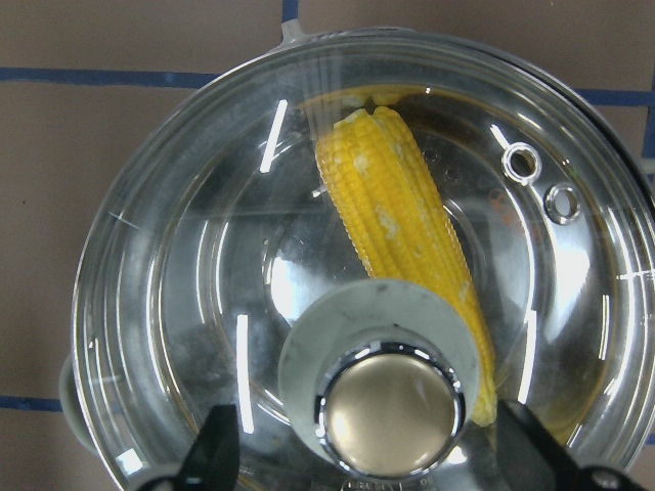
(1) Which is closest to the camera between the surface at column 607, row 61 and the surface at column 504, row 89?
Solution: The surface at column 504, row 89
(2) Which is closest to the camera between the surface at column 362, row 416 and the surface at column 423, row 20?
Solution: The surface at column 362, row 416
(3) Which is closest to the camera between the surface at column 434, row 240 and the surface at column 487, row 231?
Solution: The surface at column 434, row 240
(4) From the camera, how far is the surface at column 76, row 333? Round it.
Solution: 19 cm
(5) How long would a straight line from the surface at column 362, row 416 to the surface at column 434, row 240 be? Round it.
Solution: 11 cm
